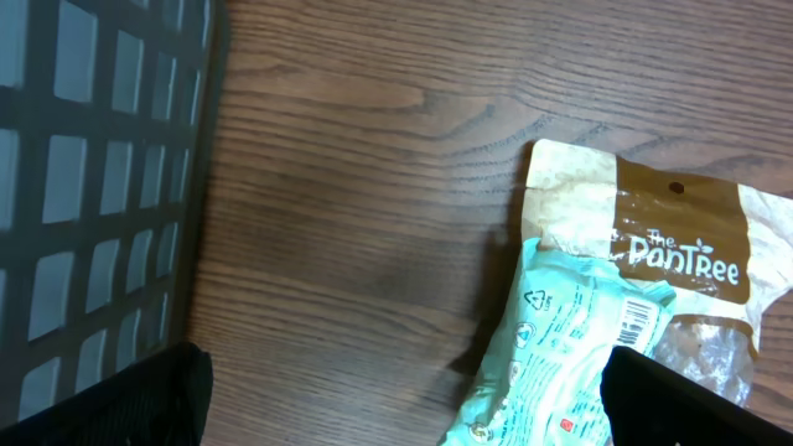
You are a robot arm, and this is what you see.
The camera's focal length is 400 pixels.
Input: Checking alignment with the PanTree pouch seen at (x=692, y=231): does the arm go left or right?
Output: Right.
Input: Checking alignment with the teal packet: does the arm go left or right?
Output: Right.
Input: how far ahead along the gripper direction is the teal packet
A rough figure will do.
Output: Approx. 7 cm.
Input: How much reach is still needed along the approach axis to get level with the PanTree pouch seen at (x=692, y=231)? A rough figure will do.
Output: Approx. 10 cm.
